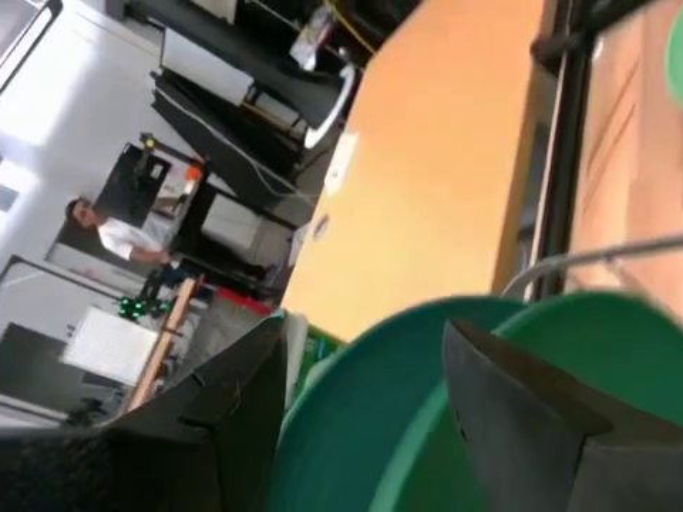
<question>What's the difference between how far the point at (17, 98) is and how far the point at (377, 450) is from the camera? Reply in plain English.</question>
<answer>The depth of the point at (17, 98) minus the depth of the point at (377, 450) comes out to 316.6 centimeters.</answer>
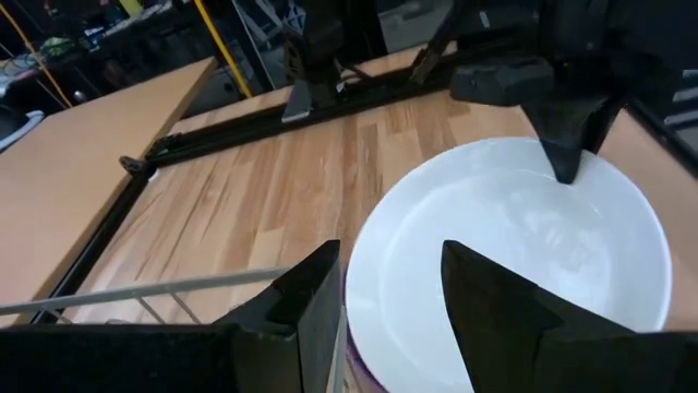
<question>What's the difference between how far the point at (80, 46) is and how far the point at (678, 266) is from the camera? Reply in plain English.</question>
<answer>The depth of the point at (80, 46) minus the depth of the point at (678, 266) comes out to 153.3 centimeters.</answer>
